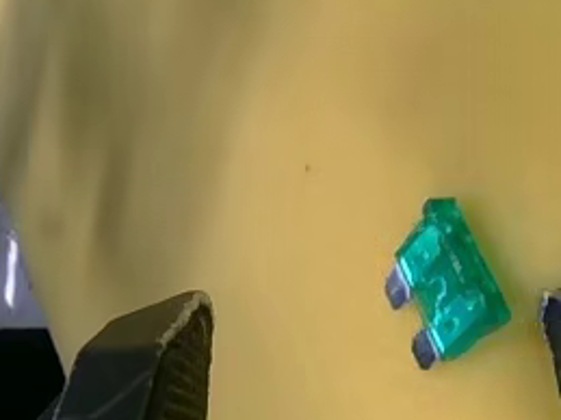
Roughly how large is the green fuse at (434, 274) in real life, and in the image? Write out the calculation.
Real size ≈ 1.8 cm
Opposite edges: (413, 231), (471, 349)
Size in the image = √((471 - 413)² + (349 - 231)²) = 131 px
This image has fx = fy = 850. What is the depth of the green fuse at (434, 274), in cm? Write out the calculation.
Depth = focal length · real size / size in the image = 850 · 1.8 / 131 = 11.7 cm
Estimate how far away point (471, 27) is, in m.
0.111
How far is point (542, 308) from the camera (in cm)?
10.0
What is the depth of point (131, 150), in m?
0.222
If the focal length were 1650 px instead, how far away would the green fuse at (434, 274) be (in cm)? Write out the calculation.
Depth = focal length · real size / size in the image = 1650 · 1.8 / 131 = 22.7 cm
